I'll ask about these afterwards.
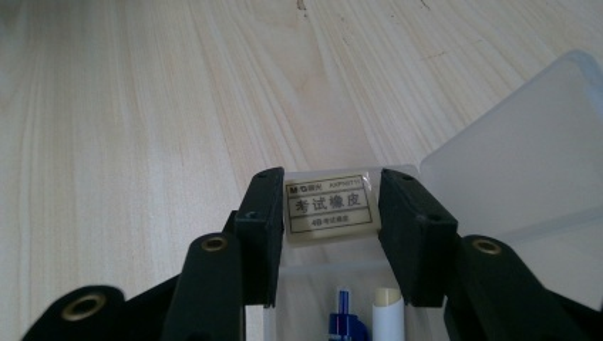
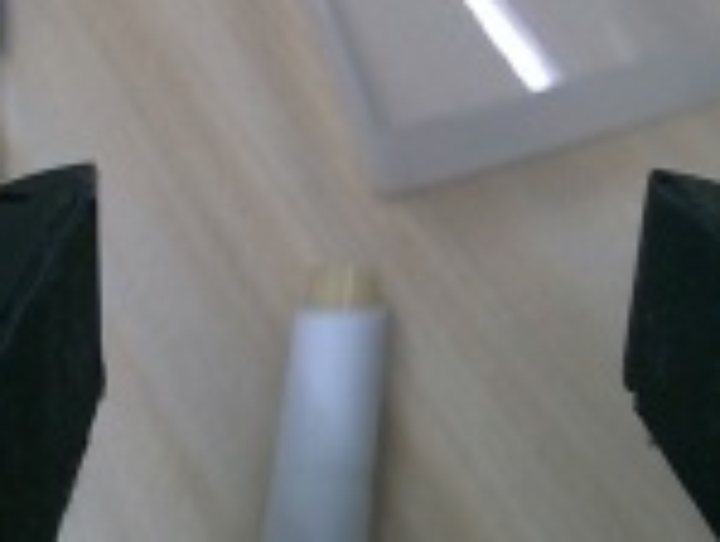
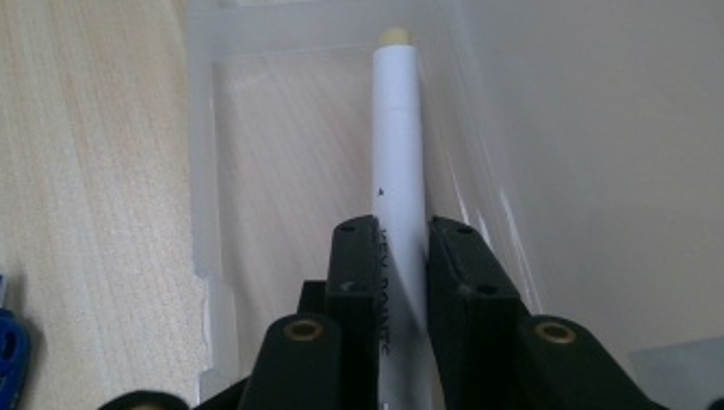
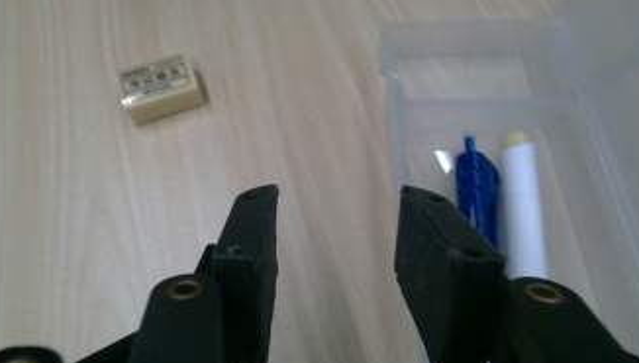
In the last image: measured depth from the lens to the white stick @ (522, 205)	160 millimeters
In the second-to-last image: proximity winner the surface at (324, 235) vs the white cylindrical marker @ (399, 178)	the white cylindrical marker @ (399, 178)
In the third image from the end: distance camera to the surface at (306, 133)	166 millimeters
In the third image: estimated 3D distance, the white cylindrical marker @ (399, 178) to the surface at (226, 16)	99 millimeters
